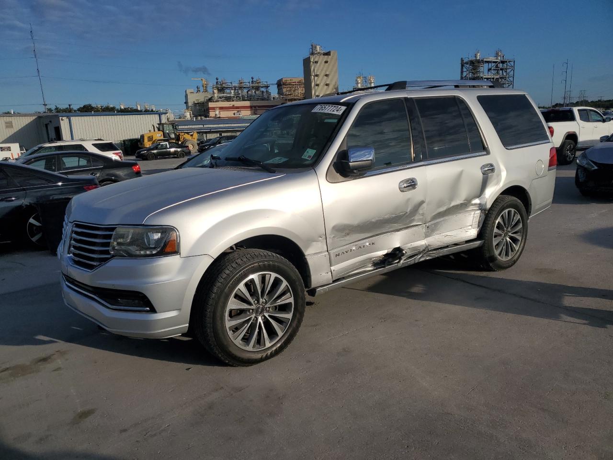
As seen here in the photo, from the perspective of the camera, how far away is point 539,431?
2.62 meters

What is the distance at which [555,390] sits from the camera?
3002mm

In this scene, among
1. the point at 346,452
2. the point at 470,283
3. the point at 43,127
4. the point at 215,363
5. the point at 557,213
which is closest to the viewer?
the point at 346,452

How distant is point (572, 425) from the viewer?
266 centimetres

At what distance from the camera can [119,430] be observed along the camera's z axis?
2793mm

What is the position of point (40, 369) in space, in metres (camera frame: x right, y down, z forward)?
(-2.03, 1.06, 3.57)

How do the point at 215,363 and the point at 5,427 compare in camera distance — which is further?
the point at 215,363

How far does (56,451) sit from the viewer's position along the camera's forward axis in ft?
8.63

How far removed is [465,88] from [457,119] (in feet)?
2.02

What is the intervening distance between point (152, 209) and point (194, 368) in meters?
1.23

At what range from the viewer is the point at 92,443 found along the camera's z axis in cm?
268

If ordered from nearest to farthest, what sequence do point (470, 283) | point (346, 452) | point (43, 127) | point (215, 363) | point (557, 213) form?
point (346, 452)
point (215, 363)
point (470, 283)
point (557, 213)
point (43, 127)

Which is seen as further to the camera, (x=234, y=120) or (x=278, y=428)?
(x=234, y=120)

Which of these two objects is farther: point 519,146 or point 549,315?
point 519,146

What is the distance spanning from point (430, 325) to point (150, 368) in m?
2.32

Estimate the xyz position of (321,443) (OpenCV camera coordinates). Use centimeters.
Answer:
(8, 118, 259)

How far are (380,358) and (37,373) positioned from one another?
8.43 feet

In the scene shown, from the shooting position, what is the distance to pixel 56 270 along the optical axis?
6.22 metres

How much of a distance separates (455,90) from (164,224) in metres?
3.42

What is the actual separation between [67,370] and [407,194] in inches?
122

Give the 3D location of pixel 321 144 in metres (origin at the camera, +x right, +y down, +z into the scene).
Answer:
(0.12, -0.71, 3.92)

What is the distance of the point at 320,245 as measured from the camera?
3.68m

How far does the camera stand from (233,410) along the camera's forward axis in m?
2.93
